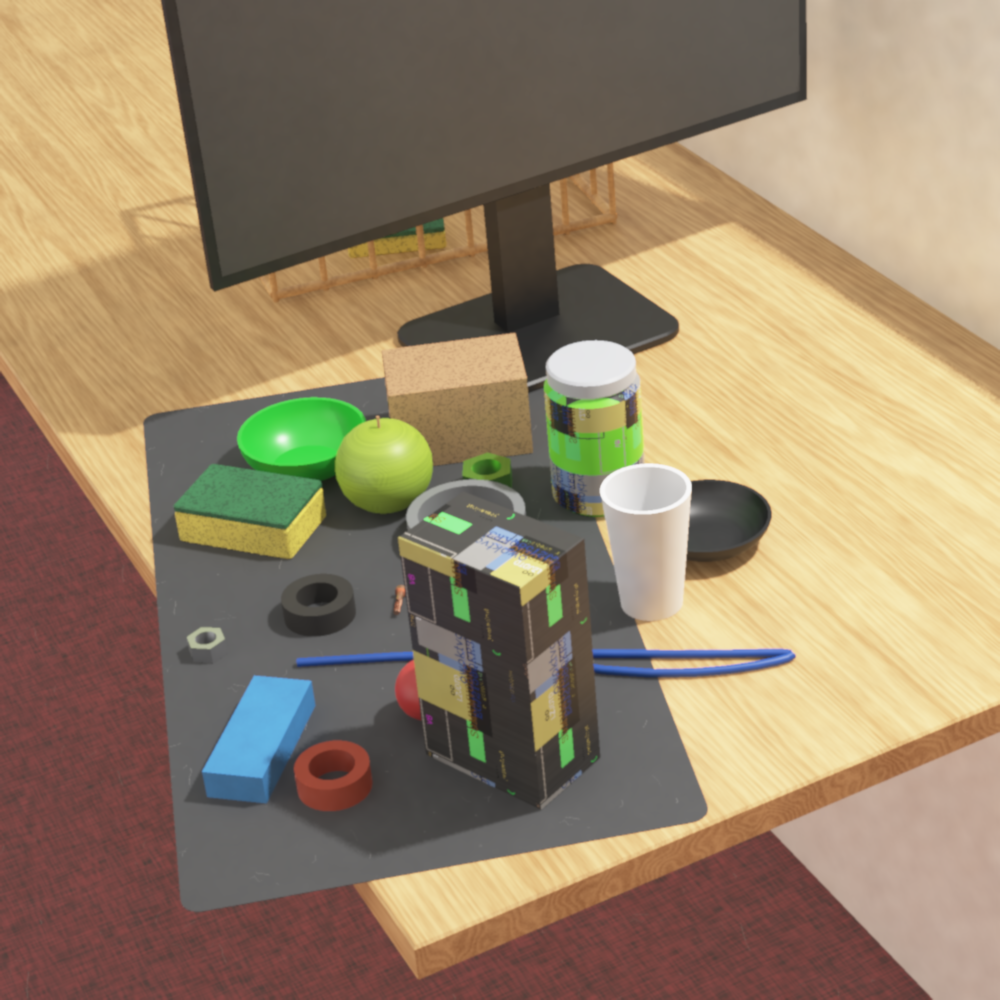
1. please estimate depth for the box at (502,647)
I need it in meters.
1.42 meters
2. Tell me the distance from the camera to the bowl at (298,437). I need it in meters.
1.89 meters
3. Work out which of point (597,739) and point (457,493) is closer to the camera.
point (597,739)
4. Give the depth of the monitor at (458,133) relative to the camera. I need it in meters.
1.88 meters
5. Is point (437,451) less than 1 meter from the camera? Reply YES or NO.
NO
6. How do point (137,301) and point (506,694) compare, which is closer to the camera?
point (506,694)
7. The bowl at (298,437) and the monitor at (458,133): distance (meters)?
0.29 meters
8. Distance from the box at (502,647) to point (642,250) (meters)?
0.81 meters
